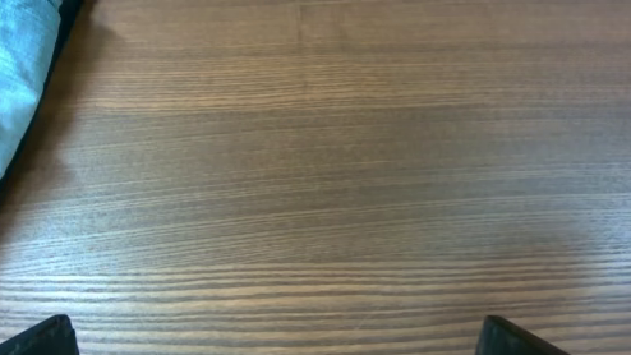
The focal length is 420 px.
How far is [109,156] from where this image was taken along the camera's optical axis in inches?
11.49

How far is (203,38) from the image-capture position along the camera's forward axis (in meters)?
0.336

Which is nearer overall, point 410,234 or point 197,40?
point 410,234

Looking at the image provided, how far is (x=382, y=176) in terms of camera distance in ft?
1.037

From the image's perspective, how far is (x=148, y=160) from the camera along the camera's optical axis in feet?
0.968

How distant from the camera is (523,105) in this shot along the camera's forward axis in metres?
0.355

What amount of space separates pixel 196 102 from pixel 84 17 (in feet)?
0.405

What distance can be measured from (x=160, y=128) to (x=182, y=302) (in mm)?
129

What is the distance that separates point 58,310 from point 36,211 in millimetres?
71

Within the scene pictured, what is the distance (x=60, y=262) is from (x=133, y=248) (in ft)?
0.159

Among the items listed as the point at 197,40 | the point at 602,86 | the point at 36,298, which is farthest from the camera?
the point at 602,86

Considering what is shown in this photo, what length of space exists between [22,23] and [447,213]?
32.1cm

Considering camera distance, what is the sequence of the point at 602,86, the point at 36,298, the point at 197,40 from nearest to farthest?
the point at 36,298, the point at 197,40, the point at 602,86

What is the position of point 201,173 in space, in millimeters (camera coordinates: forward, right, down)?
(297, -84, -3)

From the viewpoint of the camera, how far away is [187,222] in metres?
0.284

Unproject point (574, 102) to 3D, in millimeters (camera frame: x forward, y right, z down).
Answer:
(362, 213, -62)

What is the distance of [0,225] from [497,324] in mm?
309

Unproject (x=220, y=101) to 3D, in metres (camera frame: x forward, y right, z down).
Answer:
(0.319, -0.075, -0.059)

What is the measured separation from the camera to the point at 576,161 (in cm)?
34.3

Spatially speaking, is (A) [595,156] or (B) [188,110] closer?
(B) [188,110]

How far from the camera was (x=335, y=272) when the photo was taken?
0.287 meters

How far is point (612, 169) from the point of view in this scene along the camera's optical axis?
34.5 centimetres

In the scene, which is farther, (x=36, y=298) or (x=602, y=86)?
(x=602, y=86)
